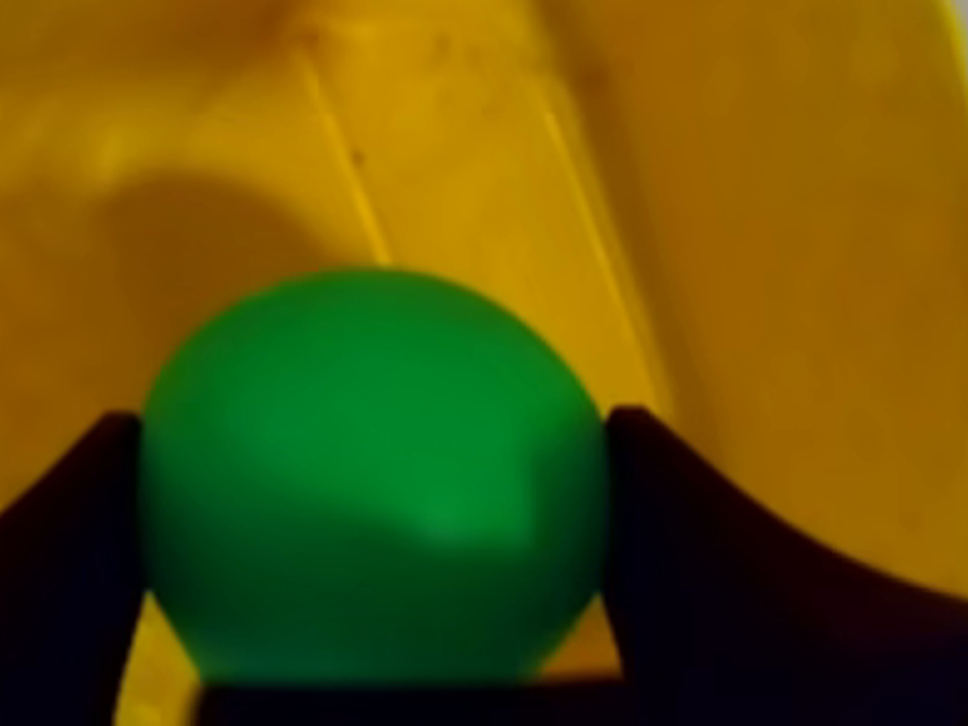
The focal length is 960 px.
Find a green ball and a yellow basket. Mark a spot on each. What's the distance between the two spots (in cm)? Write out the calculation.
Green ball: at (371, 455), depth ≈ 11.3 cm
Yellow basket: at (509, 43), depth ≈ 20.3 cm
Difference in the image plane ≈ 7.8 cm
Depth difference = 20.3 - 11.3 = 9.0 cm
Straight-line distance = sqrt(difference in the image plane^2 + depth difference^2) = sqrt(7.8^2 + 9.0^2) = 11.9 cm
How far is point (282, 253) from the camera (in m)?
0.212
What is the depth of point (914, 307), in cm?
13.8
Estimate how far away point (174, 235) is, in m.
0.209
